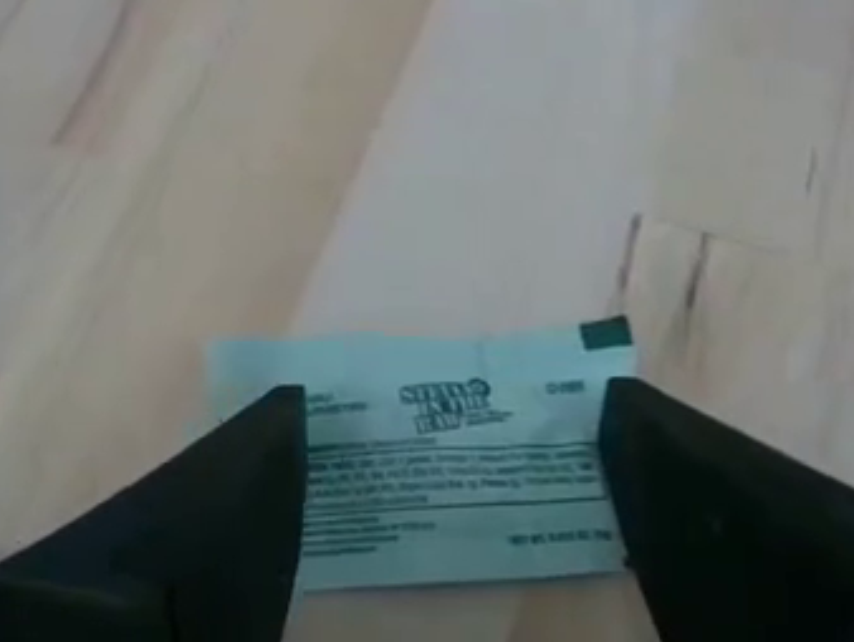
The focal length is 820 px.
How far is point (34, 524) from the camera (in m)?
0.10
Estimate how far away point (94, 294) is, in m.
0.10
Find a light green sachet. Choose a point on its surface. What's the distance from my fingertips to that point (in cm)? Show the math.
Where the fingertips would meet: at (465, 421), depth ~ 11.0 cm
Light green sachet: at (453, 476), depth ~ 9.3 cm
Forward = object depth - fingertip depth = 9.3 - 11.0 = -1.7 cm
Right of the fingertips ~ -0.3 cm
Down from the fingertips ~ 0.3 cm
Straight-line distance = sqrt(forward**2 + right**2 + down**2) = sqrt((-1.7)**2 + (-0.3)**2 + 0.3**2) = 1.8 cm
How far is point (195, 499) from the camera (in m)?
0.07
